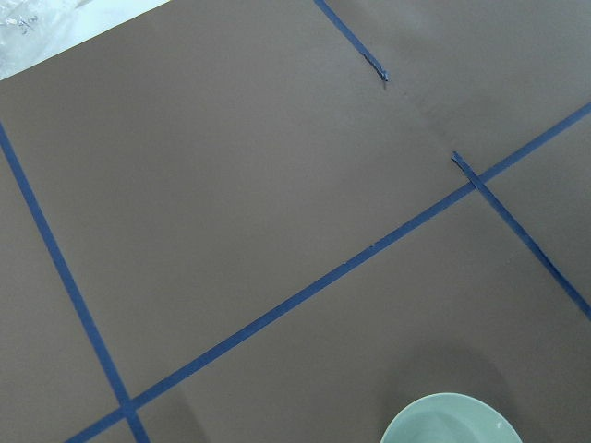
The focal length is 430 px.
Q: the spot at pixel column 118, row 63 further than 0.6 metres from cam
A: no
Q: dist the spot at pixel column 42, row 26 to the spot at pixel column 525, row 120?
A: 0.659 metres
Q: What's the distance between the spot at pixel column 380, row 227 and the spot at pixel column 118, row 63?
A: 0.353 metres
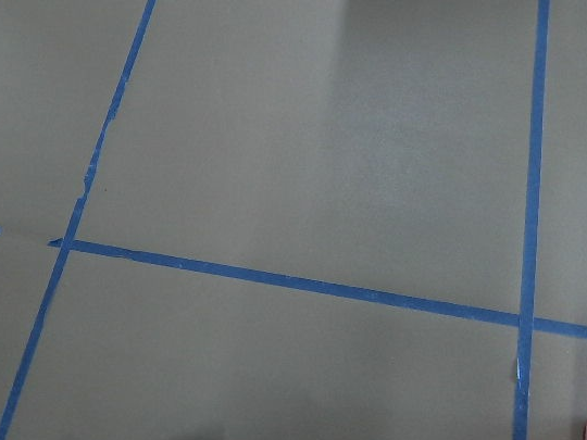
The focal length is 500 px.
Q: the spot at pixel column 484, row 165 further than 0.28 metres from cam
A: yes
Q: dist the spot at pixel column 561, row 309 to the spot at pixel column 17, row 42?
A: 0.588 metres
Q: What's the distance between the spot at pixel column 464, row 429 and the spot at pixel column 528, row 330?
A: 0.091 metres
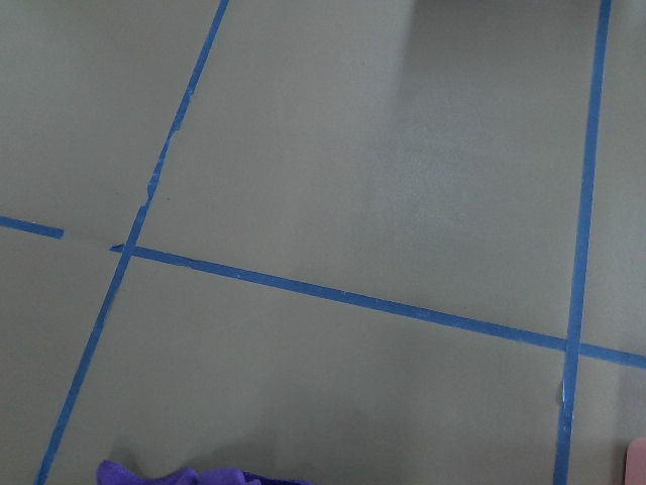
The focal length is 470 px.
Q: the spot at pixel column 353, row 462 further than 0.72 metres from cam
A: no
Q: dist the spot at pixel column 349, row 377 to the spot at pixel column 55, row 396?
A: 0.256 metres
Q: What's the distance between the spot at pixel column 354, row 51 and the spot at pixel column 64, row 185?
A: 0.325 metres
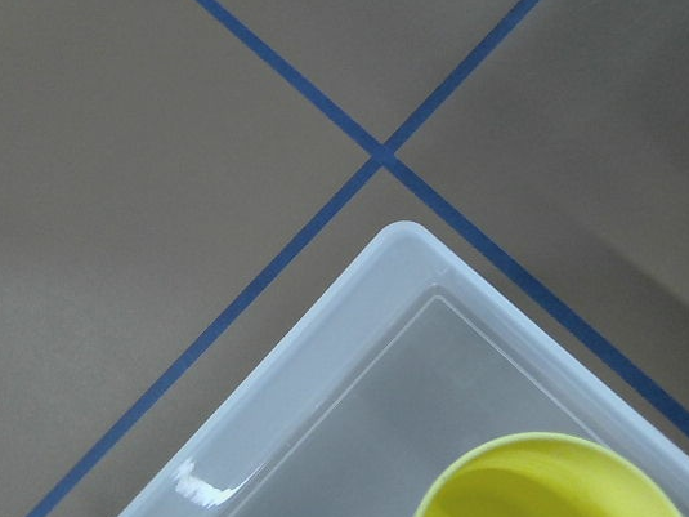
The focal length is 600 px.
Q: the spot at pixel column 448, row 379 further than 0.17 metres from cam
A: yes
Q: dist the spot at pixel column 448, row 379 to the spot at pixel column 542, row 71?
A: 0.193 metres
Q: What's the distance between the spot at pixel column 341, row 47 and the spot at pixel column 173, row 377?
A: 0.244 metres
